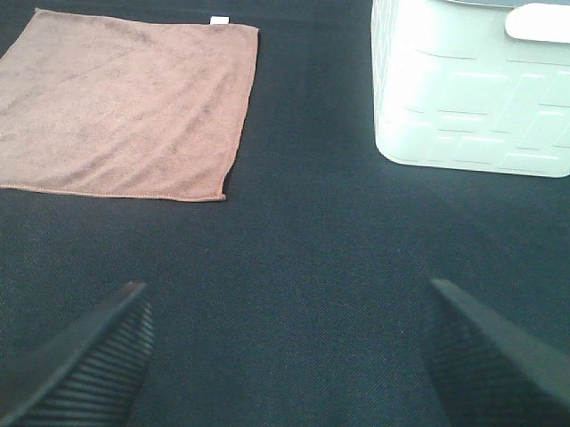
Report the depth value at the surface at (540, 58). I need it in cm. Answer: ~35.8 cm
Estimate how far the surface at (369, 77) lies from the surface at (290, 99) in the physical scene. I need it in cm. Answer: ~11.2 cm
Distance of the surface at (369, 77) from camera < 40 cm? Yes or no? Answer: no
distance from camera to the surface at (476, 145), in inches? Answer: ~17.5 in
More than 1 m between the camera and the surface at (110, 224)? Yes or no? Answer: no
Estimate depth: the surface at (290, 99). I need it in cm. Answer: ~55.4 cm
